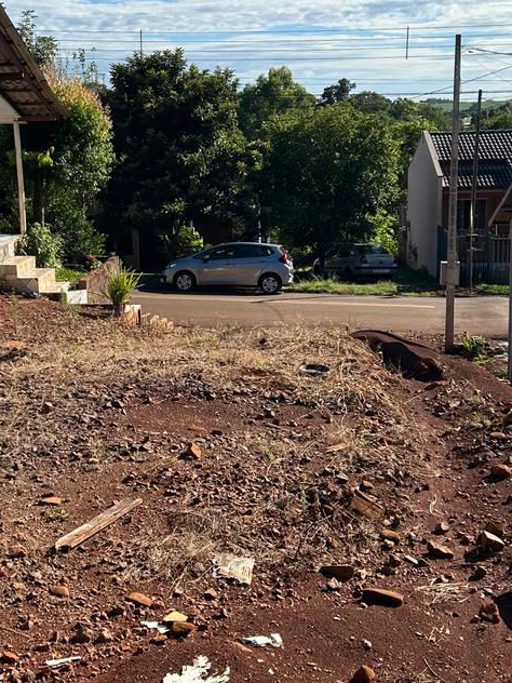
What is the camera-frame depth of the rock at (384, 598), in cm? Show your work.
Edges: (359, 595), (404, 601)
Real size parallel to the image plane ≈ 28.0 cm
Size in the image = √((404 − 359)² + (601 − 595)²) = 45 px
Focal length ≈ 910 px
Depth = focal length × real size ÷ size in the image = 910 × 28.0 ÷ 45 = 566.2 cm
